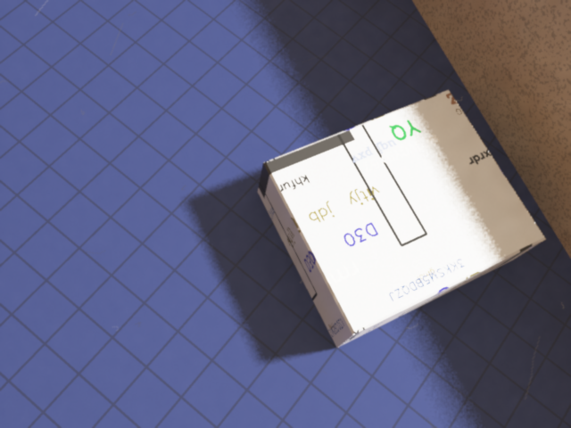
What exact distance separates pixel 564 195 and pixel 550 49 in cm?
5.7

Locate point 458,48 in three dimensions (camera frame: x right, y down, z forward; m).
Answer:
(0.076, -0.072, 0.265)

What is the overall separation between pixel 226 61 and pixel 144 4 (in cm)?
4.6

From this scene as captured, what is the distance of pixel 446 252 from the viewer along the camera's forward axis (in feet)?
0.686

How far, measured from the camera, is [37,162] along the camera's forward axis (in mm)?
233

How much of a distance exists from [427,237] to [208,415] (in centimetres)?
9.7

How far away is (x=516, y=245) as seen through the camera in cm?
21.3

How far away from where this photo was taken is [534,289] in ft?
0.780

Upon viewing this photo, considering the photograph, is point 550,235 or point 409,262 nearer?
point 409,262

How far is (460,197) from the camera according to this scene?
0.714 feet

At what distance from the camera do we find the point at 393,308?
0.200 metres

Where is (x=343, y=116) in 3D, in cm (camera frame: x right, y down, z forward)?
(2.5, -4.1, 25.6)

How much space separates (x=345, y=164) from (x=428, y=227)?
0.121 ft

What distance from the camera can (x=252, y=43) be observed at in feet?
0.868

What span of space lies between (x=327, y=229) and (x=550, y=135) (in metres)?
0.097

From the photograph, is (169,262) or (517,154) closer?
(169,262)

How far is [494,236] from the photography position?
21.3 cm

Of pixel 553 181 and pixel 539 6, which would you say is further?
pixel 553 181

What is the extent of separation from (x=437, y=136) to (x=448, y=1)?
7.2 cm

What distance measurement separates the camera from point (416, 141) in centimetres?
22.4

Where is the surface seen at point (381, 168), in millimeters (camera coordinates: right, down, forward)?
(35, -17, 218)
